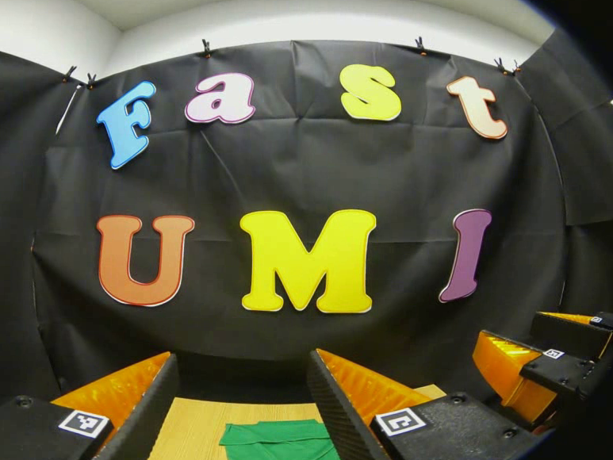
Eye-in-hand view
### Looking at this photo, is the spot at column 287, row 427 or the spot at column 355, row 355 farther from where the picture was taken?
The spot at column 355, row 355.

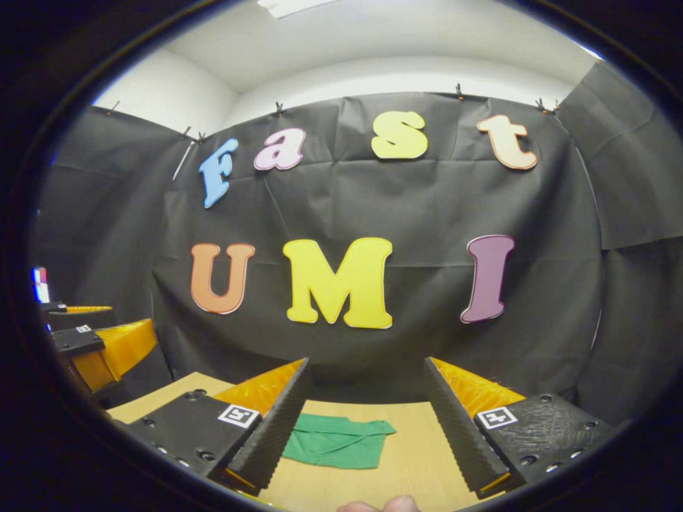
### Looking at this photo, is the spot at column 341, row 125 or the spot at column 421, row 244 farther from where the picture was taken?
The spot at column 341, row 125.

